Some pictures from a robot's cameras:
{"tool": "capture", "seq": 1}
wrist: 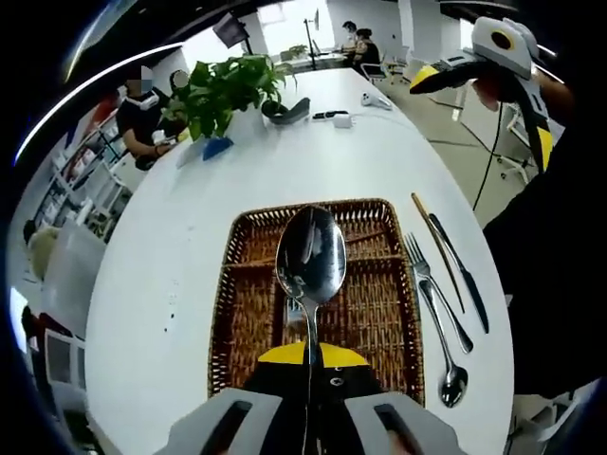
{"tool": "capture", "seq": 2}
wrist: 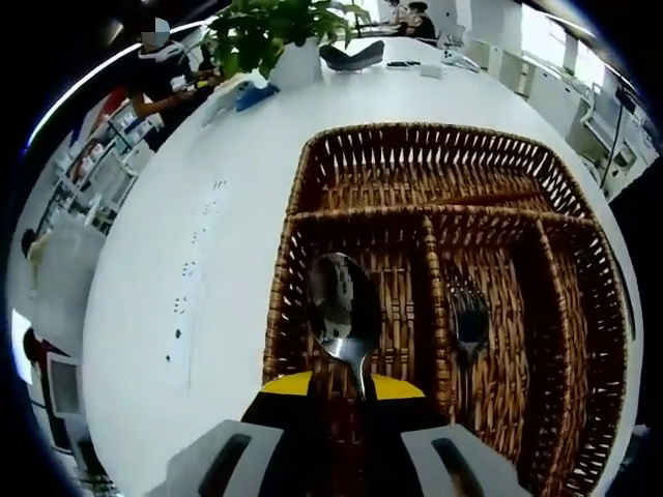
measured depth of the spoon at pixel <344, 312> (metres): 0.108
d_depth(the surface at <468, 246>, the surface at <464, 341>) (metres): 0.033
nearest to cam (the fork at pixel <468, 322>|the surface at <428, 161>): fork at pixel <468, 322>
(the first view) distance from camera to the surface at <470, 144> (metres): 1.501
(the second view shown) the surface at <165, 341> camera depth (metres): 0.174
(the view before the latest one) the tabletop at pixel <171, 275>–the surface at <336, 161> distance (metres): 0.446
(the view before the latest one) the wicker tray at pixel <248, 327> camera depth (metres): 0.265
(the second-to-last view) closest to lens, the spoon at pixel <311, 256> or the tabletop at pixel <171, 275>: spoon
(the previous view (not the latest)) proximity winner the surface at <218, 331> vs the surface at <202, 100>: surface at <218, 331>
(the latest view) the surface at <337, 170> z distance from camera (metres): 0.198
